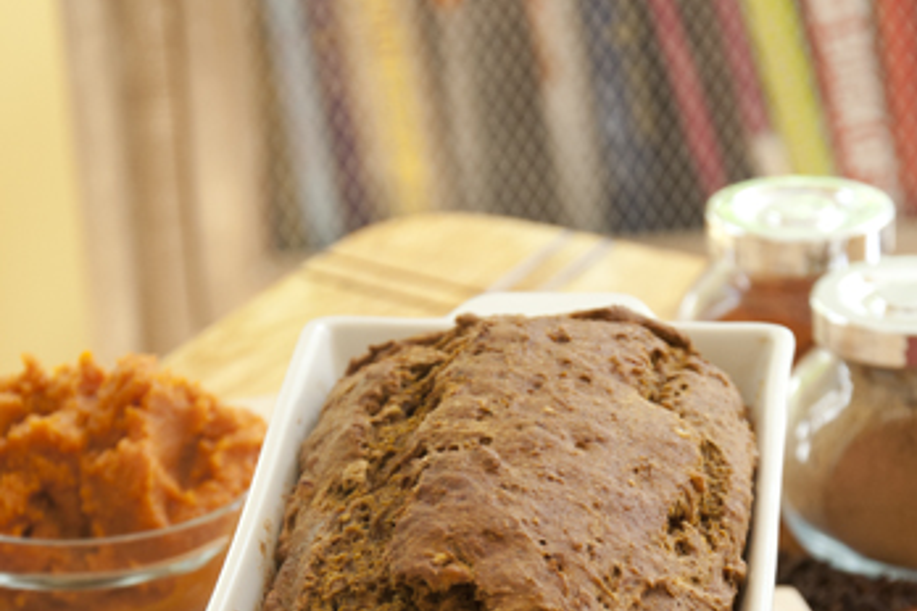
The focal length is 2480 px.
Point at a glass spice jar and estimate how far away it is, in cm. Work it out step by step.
Pixel: (786, 246)
Edge pixels: (681, 309), (886, 193)
Apparent span = √((886 - 681)² + (309 - 193)²) = 236 px
Actual span ≈ 7.1 cm
Distance = focal length × actual span / apparent span = 2480 × 7.1 / 236 = 74.6 cm
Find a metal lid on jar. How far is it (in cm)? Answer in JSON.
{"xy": [907, 312], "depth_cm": 67.2}
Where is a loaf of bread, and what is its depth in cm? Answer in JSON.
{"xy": [507, 557], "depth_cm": 51.0}
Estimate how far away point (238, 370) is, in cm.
84.8
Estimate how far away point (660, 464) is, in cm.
54.5
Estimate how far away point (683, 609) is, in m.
0.521
